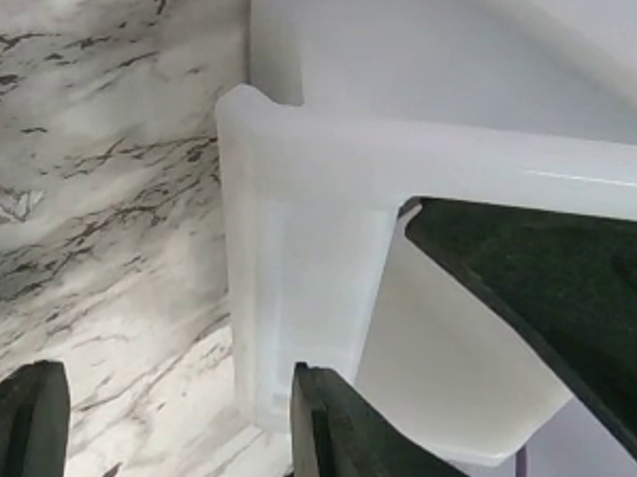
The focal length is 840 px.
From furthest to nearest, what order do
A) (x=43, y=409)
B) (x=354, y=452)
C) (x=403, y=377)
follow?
(x=403, y=377) > (x=43, y=409) > (x=354, y=452)

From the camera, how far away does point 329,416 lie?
0.12 metres

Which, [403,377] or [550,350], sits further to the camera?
[403,377]

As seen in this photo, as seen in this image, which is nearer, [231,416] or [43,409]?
[43,409]

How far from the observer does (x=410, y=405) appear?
23.0cm

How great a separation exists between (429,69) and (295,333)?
0.200 feet

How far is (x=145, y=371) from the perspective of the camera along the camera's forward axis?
0.728 feet

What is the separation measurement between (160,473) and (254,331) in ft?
0.47

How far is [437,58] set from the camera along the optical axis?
0.14 meters

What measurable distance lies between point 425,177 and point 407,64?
0.85 inches

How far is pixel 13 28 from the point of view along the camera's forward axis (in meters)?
0.11

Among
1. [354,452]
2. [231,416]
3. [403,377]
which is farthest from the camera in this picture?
[231,416]

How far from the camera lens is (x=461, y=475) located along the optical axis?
0.09 metres

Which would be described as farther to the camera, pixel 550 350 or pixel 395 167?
pixel 550 350

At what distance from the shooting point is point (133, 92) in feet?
0.47

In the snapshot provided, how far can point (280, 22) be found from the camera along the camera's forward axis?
14.4 cm

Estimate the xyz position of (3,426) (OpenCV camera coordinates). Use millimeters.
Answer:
(-41, 25, 104)

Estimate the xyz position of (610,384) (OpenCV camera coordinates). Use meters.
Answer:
(0.054, 0.027, 0.161)

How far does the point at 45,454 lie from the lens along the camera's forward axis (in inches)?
4.79

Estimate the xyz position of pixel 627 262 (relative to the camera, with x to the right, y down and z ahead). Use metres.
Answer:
(0.052, 0.004, 0.148)

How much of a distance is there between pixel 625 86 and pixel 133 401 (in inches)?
6.08

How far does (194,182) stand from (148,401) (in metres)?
0.09
